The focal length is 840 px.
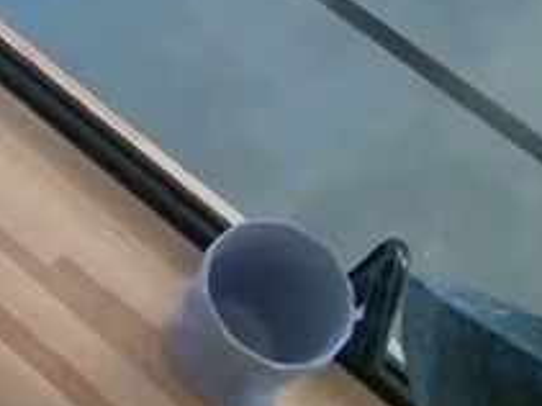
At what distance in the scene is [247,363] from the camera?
1.468 feet

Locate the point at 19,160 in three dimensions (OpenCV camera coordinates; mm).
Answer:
(-173, -29, 557)

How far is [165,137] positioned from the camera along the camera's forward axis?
1.657 m

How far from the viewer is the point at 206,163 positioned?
1.663 m

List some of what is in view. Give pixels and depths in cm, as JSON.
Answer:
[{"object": "purple cup", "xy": [255, 317], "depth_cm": 52.6}]

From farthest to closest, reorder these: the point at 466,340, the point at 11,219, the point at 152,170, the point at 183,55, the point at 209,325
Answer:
the point at 183,55 > the point at 152,170 > the point at 11,219 > the point at 209,325 > the point at 466,340

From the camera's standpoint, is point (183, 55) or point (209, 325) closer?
point (209, 325)

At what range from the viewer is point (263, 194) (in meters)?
1.679

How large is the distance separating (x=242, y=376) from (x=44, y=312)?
0.446ft

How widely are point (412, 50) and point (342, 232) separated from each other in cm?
57.6

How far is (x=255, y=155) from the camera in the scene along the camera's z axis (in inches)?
67.76

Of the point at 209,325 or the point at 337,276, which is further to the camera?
the point at 337,276

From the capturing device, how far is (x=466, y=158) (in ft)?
6.361

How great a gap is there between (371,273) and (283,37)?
1.417 m

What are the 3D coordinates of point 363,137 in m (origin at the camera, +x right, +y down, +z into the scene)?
(0.187, -0.142, 1.858)

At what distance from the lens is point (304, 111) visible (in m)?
1.830

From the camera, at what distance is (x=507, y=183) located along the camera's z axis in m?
1.942

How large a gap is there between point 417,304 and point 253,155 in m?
1.614
